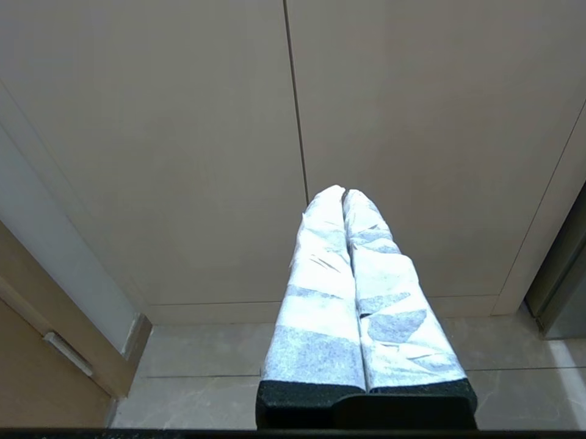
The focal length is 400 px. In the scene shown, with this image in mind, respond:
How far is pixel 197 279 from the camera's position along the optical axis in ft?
3.21

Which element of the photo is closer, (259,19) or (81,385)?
(259,19)

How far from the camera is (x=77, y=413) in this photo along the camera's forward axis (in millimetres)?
844

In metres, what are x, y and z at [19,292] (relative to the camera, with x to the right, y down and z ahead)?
(-0.458, 0.122, 0.674)

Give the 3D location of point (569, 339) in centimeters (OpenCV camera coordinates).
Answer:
(69.9, 30.5, 96.4)

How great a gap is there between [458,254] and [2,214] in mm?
875

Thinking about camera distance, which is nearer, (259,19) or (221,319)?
(259,19)

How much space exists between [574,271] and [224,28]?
0.82m

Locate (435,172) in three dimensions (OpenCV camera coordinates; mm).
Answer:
(261, -86, 718)

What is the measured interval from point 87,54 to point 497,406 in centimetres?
106.4

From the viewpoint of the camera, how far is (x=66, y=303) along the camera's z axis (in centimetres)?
79.8

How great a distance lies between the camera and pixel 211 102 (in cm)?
63.6

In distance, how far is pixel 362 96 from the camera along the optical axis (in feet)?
2.03

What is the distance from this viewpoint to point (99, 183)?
75.9cm

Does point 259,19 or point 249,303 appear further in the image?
point 249,303

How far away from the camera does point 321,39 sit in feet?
1.84

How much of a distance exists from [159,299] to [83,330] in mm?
224

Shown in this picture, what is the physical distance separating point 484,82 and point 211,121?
0.43 meters

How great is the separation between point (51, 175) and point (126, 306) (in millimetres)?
428

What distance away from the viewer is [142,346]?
3.563ft

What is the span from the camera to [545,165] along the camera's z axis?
698 millimetres
